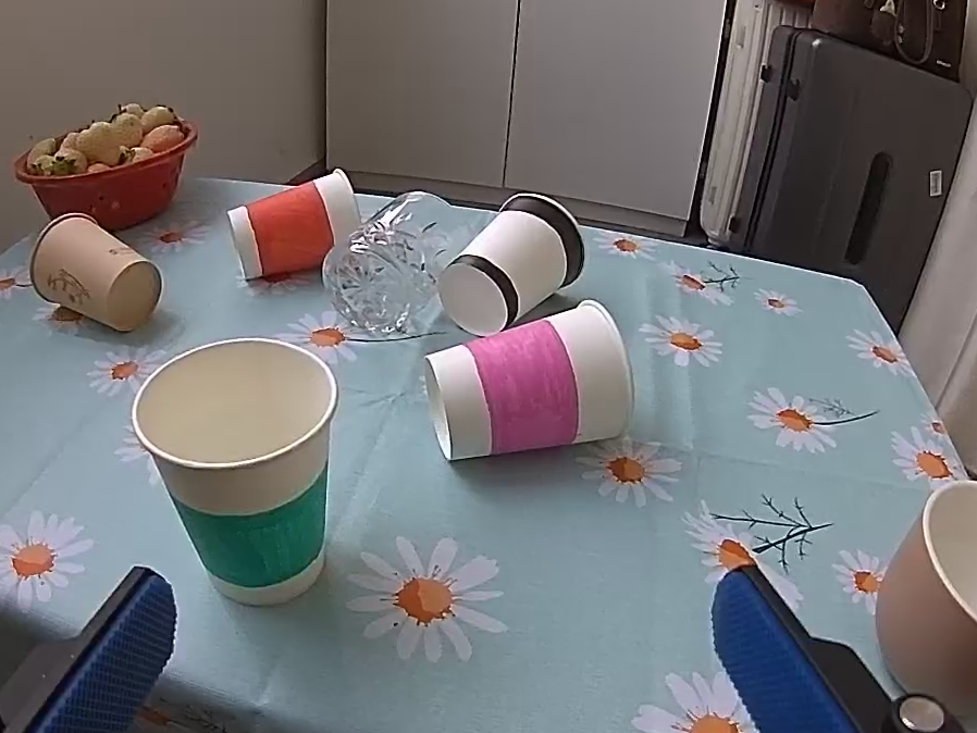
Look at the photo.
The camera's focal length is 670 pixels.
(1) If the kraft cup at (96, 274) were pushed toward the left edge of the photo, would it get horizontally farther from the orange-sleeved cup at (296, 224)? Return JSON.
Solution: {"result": "yes"}
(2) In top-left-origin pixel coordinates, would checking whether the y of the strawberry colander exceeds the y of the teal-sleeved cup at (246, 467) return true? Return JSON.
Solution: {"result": "no"}
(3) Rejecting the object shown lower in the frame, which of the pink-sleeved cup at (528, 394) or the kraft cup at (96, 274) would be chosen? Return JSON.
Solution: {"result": "the kraft cup"}
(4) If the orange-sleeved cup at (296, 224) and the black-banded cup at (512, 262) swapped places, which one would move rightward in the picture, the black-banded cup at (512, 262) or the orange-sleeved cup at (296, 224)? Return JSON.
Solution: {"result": "the orange-sleeved cup"}
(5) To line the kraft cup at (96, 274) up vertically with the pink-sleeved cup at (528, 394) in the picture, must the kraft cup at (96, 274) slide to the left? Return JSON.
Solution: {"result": "no"}
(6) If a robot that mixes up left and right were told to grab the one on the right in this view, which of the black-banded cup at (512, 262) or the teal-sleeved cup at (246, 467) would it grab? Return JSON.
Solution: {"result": "the teal-sleeved cup"}
